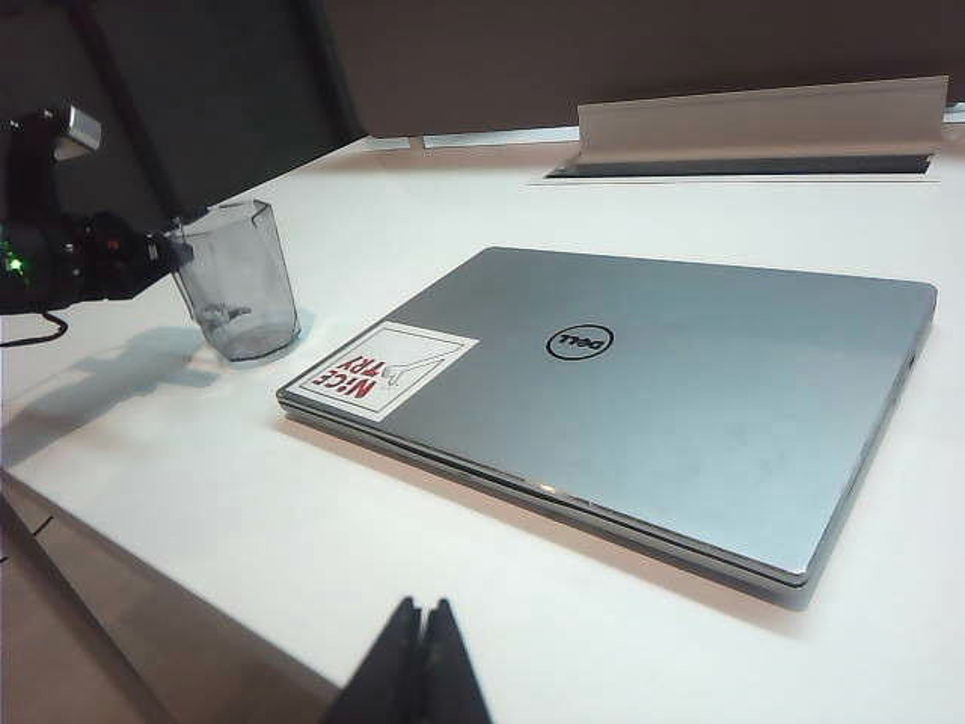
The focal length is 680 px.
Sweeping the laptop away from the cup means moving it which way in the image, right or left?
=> Right
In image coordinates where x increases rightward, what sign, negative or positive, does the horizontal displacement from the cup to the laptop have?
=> Positive
